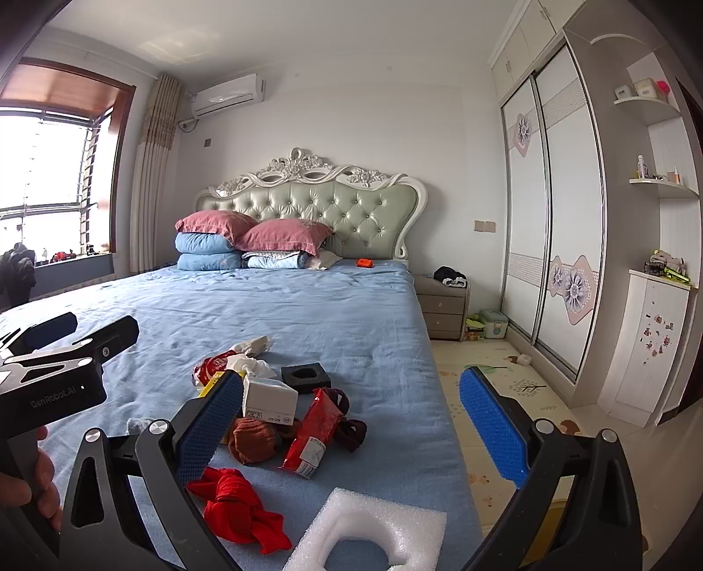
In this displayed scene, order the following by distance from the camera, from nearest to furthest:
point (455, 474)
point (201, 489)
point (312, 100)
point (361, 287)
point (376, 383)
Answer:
1. point (201, 489)
2. point (455, 474)
3. point (376, 383)
4. point (361, 287)
5. point (312, 100)

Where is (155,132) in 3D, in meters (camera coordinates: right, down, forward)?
(-1.865, -1.558, 1.721)

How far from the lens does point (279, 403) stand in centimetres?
25.0

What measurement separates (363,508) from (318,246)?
1700mm

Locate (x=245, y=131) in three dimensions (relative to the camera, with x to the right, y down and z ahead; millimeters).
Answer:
(-1017, -1600, 2143)

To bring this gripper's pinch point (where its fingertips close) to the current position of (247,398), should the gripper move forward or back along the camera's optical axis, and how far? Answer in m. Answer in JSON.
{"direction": "forward", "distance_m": 0.109}

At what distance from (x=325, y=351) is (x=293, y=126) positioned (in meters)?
2.31

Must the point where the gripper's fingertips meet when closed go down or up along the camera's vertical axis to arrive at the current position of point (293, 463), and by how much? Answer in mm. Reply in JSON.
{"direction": "down", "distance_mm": 120}

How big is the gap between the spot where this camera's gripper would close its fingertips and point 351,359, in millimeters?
394

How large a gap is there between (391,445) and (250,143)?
2.68 meters

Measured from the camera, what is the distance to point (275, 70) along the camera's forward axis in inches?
77.51

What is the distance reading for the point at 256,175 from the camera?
2161mm

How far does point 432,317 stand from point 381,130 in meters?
1.60

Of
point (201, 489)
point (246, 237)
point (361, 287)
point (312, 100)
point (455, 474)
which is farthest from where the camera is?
point (312, 100)

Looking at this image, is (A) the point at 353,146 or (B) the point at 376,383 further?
(A) the point at 353,146

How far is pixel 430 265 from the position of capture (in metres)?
2.18

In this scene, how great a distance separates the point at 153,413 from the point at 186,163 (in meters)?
2.96

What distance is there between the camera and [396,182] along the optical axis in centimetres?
199.7

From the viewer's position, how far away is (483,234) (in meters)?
2.05

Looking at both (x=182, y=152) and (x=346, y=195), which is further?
(x=182, y=152)

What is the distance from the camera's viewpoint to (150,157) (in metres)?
1.76

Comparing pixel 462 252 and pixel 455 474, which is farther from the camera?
pixel 462 252

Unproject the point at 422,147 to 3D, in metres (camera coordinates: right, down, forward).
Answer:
(0.610, -1.242, 1.965)

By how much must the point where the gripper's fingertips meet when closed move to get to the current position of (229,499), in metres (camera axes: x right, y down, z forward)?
(-0.092, 0.117, 0.016)

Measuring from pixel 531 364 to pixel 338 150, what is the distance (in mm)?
2225

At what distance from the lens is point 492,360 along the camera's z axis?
155.4 cm

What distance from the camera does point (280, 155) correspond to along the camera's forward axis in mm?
2147
